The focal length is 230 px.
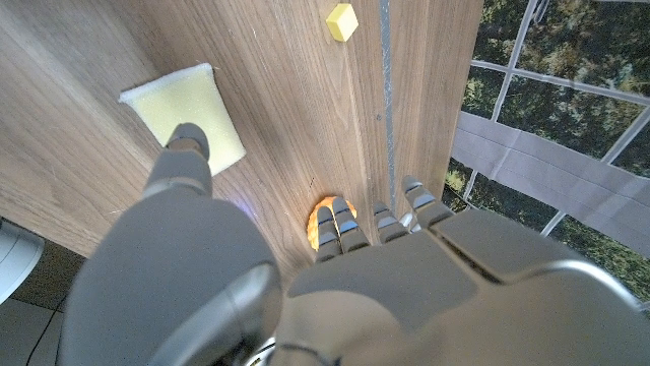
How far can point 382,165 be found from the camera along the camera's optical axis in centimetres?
50.3

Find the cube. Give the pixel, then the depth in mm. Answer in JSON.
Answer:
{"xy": [341, 20], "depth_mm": 266}

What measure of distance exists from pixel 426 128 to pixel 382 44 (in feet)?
0.844

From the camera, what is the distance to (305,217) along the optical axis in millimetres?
436

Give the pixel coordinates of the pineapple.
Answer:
(314,226)

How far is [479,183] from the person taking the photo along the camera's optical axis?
662 mm

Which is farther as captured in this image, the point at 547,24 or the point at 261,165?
the point at 547,24

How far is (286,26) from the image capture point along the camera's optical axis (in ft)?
0.846

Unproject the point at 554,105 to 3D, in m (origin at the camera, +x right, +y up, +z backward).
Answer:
(0.446, 0.146, -0.431)

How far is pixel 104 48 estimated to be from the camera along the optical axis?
186 millimetres

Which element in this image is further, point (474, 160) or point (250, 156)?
point (474, 160)

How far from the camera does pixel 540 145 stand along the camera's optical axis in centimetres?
48.6

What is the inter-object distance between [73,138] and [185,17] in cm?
14.0

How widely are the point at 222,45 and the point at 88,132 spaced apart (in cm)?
14.4

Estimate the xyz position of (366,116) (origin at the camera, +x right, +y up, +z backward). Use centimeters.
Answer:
(8.1, 11.7, -40.0)

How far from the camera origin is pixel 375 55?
0.349 metres

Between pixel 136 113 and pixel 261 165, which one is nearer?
pixel 136 113

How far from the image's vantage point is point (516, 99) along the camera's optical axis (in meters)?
0.477

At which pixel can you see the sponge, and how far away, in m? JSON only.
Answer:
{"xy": [188, 107], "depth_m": 0.227}

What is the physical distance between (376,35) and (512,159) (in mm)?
464
